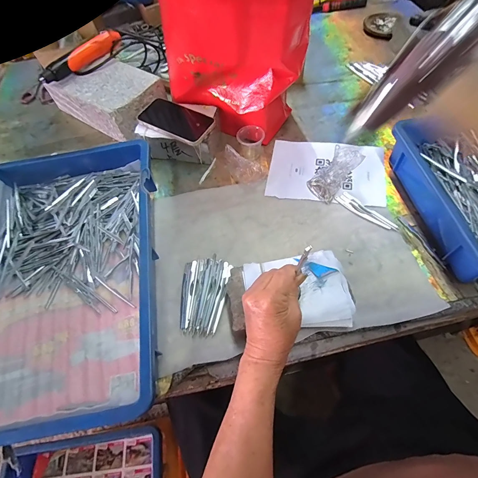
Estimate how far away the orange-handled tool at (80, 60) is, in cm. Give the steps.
Opposite edges: (41, 83), (120, 34)
Physical size parallel to the image plane ≈ 20.2 cm
Size in pixels = √((120 - 41)² + (83 - 34)²) = 93 px
Focal length ≈ 280 px
Depth = focal length × physical size / size in pixels = 280 × 20.2 / 93 = 60.8 cm
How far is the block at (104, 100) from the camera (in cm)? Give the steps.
Opposite edges: (43, 84), (136, 136)
Physical size parallel to the image plane ≈ 24.2 cm
Size in pixels = √((136 - 43)² + (136 - 84)²) = 107 px
Depth = focal length × physical size / size in pixels = 280 × 24.2 / 107 = 63.3 cm
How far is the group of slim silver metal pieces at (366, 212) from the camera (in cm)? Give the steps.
Opposite edges: (339, 194), (397, 231)
Physical size parallel to the image plane ≈ 11.8 cm
Size in pixels = √((397 - 339)² + (231 - 194)²) = 69 px
Depth = focal length × physical size / size in pixels = 280 × 11.8 / 69 = 47.9 cm
